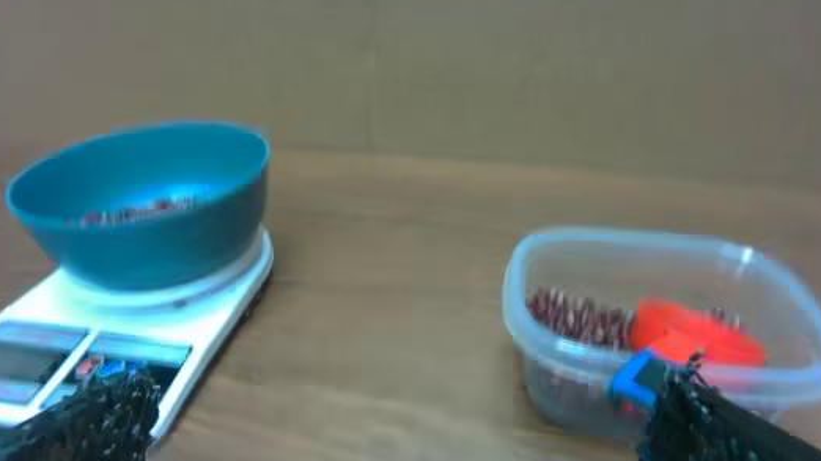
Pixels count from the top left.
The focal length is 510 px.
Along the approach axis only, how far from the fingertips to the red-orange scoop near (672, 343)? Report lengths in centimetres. 12.5 centimetres
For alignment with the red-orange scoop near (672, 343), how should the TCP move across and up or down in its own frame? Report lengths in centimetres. Right: 12.6 centimetres; down: 8.8 centimetres
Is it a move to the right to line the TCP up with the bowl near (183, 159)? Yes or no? No
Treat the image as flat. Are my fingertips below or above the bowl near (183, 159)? Below
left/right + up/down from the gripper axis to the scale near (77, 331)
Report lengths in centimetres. Left: 21.7 centimetres; down: 13.6 centimetres
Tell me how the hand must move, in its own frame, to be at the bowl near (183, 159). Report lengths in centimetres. Left: 19.5 centimetres; down: 6.8 centimetres; forward: 34.2 centimetres
